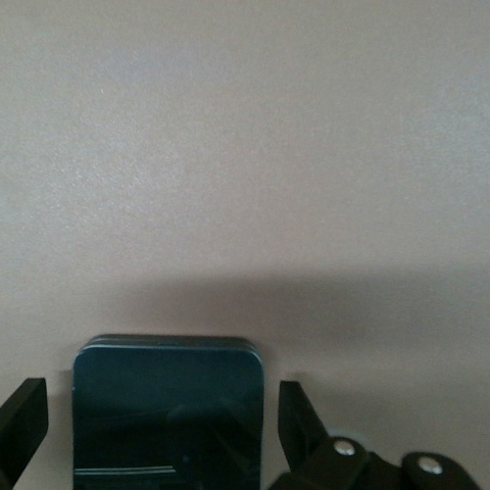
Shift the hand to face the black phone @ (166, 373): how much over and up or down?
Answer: The end effector points straight at the black phone @ (166, 373) after shifting 0.001 metres right and 0.015 metres up.
